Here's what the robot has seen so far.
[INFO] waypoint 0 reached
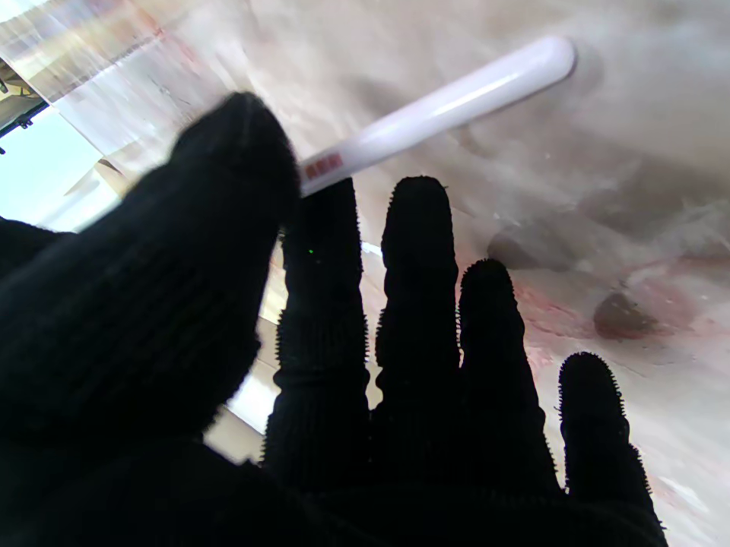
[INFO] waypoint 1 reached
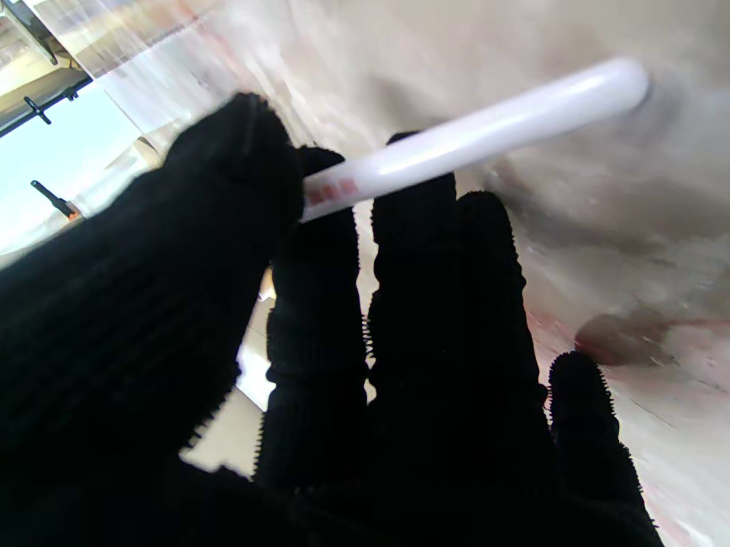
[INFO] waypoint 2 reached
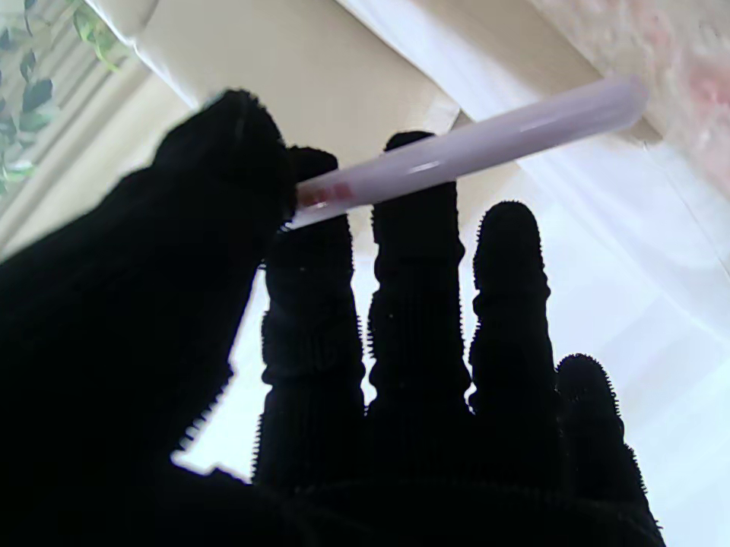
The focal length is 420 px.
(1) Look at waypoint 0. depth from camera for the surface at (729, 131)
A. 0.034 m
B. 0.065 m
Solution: B
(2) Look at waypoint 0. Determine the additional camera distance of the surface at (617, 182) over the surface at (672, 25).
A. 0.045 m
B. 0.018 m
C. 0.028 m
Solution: C
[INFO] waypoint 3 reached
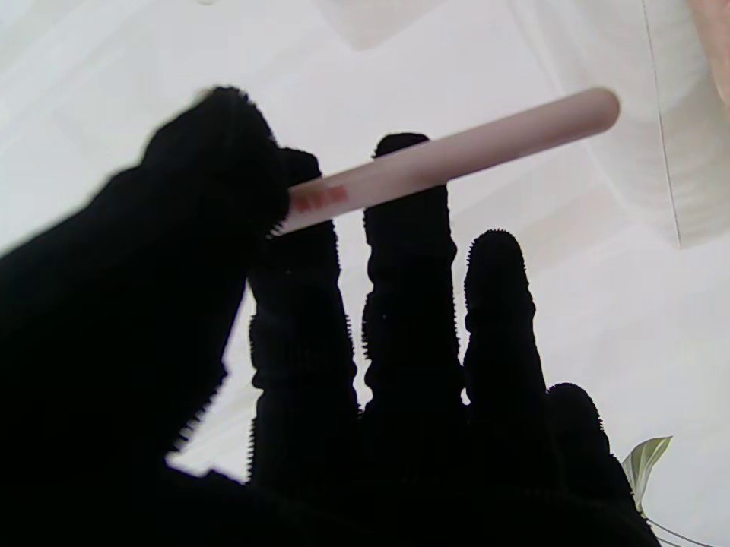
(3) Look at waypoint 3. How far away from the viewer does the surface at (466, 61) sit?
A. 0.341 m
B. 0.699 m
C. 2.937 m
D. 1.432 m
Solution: A
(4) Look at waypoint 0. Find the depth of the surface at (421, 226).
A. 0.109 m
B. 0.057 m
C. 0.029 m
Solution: A
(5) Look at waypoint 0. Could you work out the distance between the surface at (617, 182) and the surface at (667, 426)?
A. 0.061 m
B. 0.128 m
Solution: B
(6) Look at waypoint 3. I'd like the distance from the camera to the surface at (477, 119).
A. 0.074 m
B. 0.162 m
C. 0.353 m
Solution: C
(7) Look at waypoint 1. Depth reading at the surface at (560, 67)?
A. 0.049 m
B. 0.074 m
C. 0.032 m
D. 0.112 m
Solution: B
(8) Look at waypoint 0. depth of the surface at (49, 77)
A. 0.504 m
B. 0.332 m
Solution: A
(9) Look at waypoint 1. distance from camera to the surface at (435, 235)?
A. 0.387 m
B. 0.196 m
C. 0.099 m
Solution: C
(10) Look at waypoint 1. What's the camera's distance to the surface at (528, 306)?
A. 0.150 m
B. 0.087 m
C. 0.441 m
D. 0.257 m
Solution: A
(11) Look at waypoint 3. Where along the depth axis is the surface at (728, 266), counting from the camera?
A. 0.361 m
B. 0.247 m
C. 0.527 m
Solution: A
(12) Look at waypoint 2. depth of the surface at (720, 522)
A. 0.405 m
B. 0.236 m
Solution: A
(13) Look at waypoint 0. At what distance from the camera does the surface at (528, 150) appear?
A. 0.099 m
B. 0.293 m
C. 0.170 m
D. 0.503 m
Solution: A
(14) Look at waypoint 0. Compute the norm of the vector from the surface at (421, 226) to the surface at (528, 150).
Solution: 0.032 m
